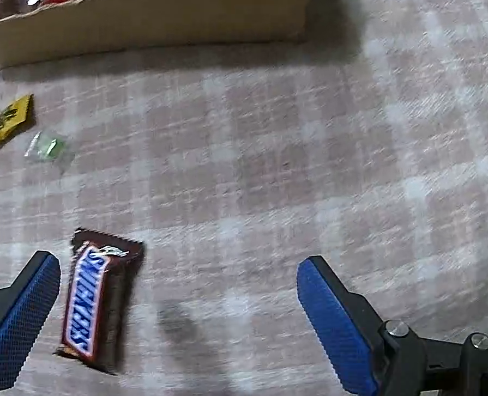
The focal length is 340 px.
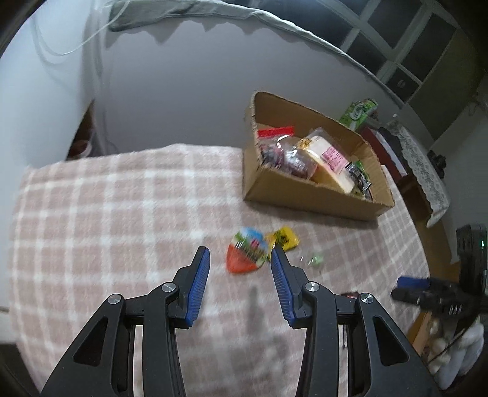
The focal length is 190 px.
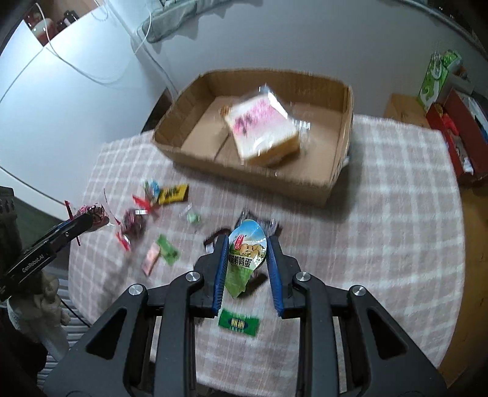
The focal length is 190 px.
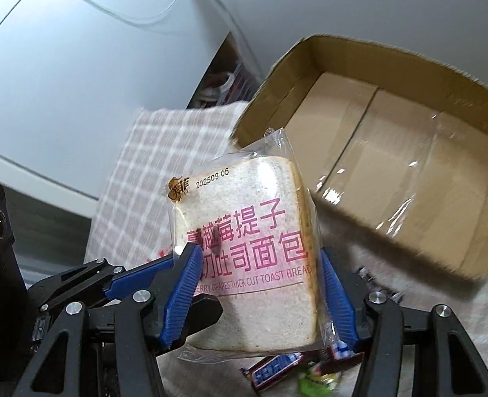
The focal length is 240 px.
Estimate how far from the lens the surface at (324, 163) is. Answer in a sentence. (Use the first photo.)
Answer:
The surface at (324, 163) is at a depth of 16.2 centimeters.
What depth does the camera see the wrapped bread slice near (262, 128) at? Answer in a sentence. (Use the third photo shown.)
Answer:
In camera coordinates, the wrapped bread slice near (262, 128) has a depth of 22.2 centimeters.
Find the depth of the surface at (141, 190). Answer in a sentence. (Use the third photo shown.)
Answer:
Along the camera's viewing axis, the surface at (141, 190) is 30.0 centimeters out.
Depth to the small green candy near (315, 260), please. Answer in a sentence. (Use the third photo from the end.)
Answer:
Looking through the camera, the small green candy near (315, 260) is about 20.4 centimeters away.
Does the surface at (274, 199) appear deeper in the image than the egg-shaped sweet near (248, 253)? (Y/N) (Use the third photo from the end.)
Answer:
Y
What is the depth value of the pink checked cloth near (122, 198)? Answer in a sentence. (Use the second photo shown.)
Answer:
The pink checked cloth near (122, 198) sits 17.5 centimeters from the camera.
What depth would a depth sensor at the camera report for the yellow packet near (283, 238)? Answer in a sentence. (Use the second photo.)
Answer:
The yellow packet near (283, 238) appears at a camera distance of 20.5 centimeters.
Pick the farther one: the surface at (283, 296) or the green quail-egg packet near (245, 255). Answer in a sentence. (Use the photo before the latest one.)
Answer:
Between the surface at (283, 296) and the green quail-egg packet near (245, 255), the greater distance from the camera belongs to the green quail-egg packet near (245, 255).
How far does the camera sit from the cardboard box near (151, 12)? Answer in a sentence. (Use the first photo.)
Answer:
The photo places the cardboard box near (151, 12) at a depth of 14.4 centimeters.
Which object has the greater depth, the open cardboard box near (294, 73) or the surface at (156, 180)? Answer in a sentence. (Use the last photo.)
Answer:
Between the open cardboard box near (294, 73) and the surface at (156, 180), the more distant from the lens is the surface at (156, 180).
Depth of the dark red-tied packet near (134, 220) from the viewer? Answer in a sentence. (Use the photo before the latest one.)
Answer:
The estimated depth of the dark red-tied packet near (134, 220) from the camera is 24.9 centimeters.
